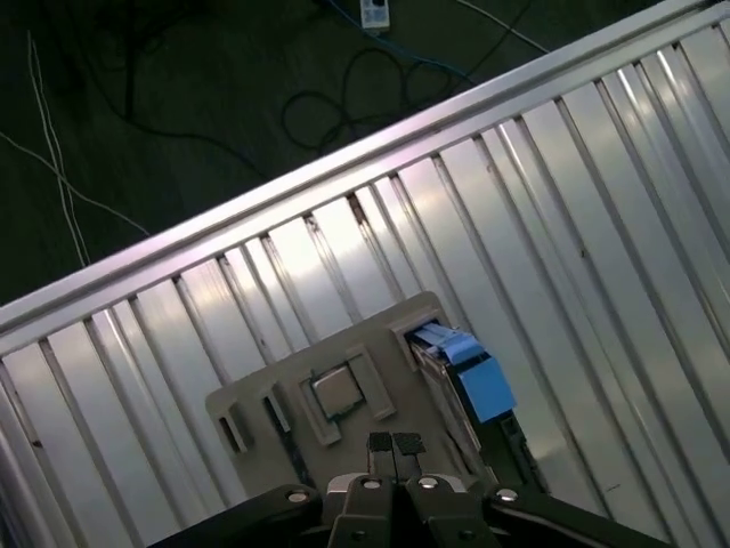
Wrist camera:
[request] Next: depth of point (402, 49) minus depth of point (447, 464).
[reply] 87.8 cm
[request] Estimate the real-world distance between point (370, 88) and point (391, 506).
[reply] 127.2 cm
[request] Depth estimate for point (391, 506), please.
[reply] 10.4 cm
[request] Depth to point (199, 364), please.
[reply] 37.3 cm
[request] If I'm looking through this camera, how far away is point (370, 88)?
[reply] 123.8 cm
[request] Give me the range from the camera to point (667, 45).
[reply] 39.6 cm
[request] Camera-to-point (90, 285) range?
[reply] 37.1 cm
